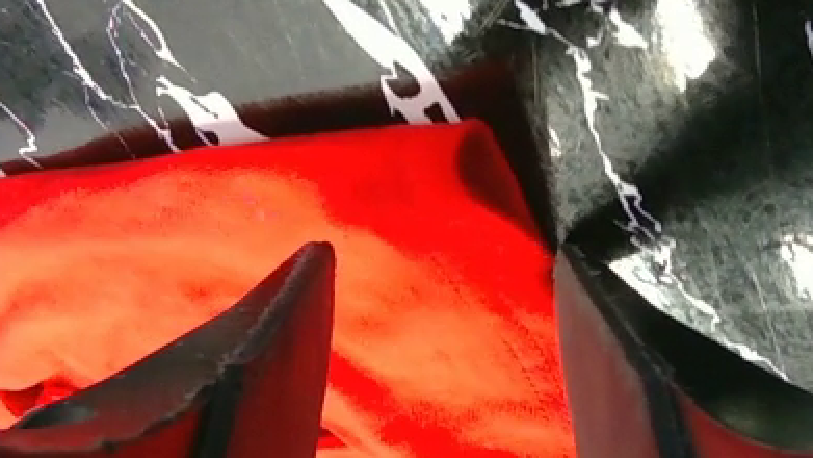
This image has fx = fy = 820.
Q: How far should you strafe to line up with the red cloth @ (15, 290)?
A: To line the gripper up with the red cloth, it needs to move 155 mm to the left.
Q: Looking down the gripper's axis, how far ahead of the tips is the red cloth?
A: In the pointing direction, the distance still to close between the jaws and the red cloth is 70 mm.
